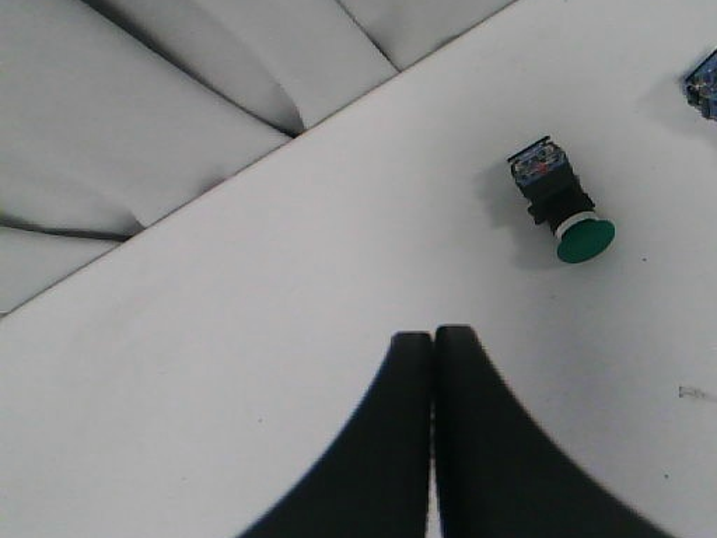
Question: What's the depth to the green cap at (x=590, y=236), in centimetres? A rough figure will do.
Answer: 41

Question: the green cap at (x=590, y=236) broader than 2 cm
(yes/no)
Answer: Yes

